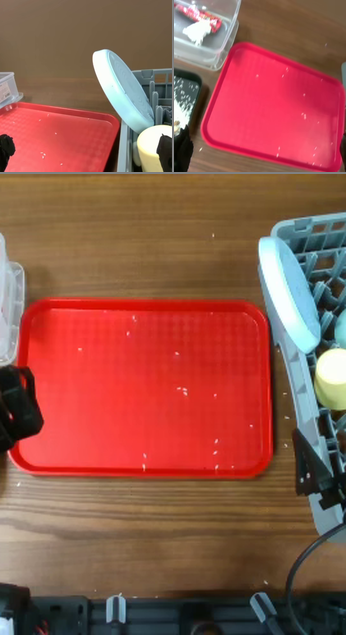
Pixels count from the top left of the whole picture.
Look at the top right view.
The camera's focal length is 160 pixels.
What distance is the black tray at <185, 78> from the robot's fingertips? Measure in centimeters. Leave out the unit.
36.4
